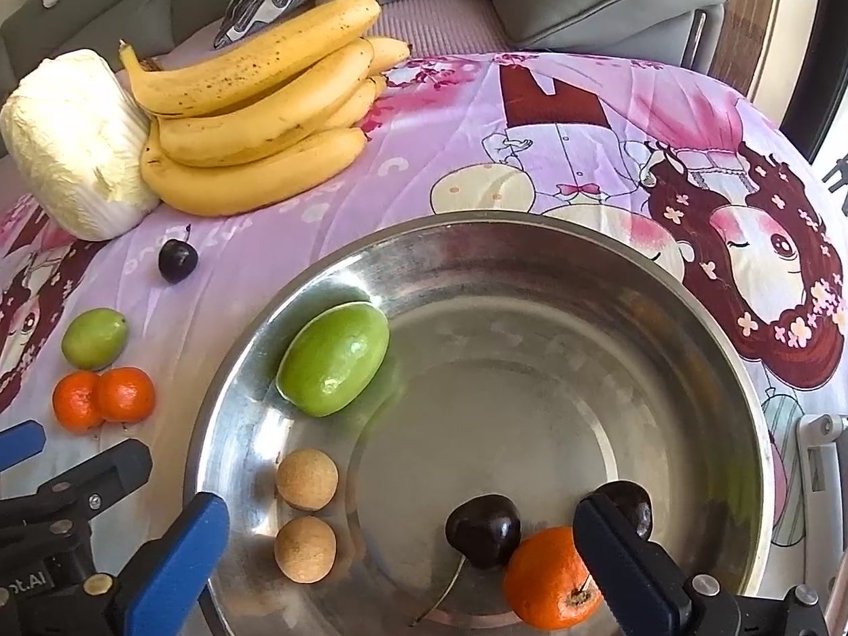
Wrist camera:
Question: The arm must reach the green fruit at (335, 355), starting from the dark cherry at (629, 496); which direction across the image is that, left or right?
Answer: left

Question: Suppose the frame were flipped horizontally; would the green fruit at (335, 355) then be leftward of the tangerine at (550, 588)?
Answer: no

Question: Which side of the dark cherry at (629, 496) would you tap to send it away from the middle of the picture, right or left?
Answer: left

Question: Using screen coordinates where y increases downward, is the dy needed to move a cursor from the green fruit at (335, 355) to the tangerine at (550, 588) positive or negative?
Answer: positive

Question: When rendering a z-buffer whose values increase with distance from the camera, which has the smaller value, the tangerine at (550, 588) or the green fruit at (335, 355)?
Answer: the tangerine

